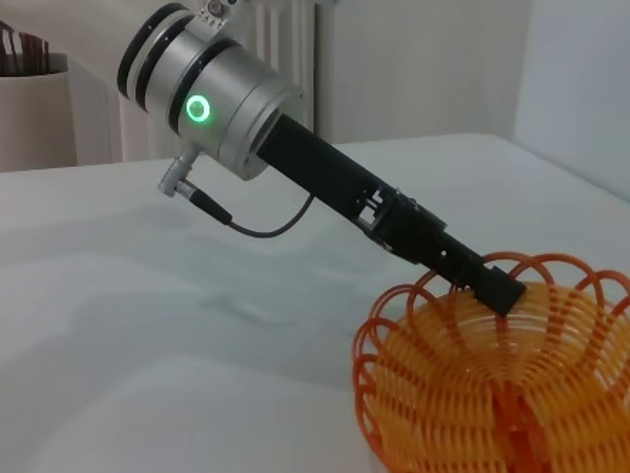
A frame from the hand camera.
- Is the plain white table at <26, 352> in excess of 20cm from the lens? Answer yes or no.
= Yes.
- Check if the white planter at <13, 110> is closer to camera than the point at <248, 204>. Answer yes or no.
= No.
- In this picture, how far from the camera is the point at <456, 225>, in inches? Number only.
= 25
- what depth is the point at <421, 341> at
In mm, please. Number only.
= 389
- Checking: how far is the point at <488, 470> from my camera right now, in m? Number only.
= 0.34
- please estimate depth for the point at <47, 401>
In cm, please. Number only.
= 42
